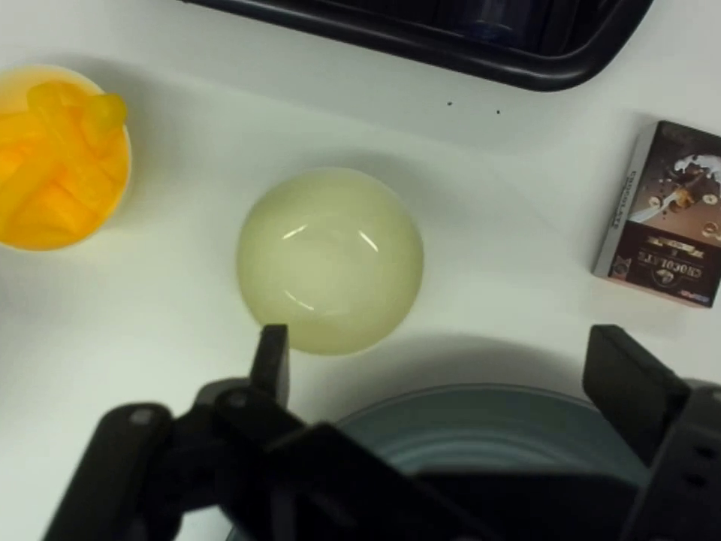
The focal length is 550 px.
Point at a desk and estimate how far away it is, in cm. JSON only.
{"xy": [146, 316], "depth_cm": 28.5}
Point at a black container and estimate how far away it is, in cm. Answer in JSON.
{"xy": [417, 46], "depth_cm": 23.6}
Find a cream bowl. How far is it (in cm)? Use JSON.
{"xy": [330, 262], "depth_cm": 28.0}
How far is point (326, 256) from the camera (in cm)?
27.9
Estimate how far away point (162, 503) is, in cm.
10.9
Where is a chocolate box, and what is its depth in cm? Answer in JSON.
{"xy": [687, 218], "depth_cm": 25.1}
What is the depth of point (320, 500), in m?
0.08
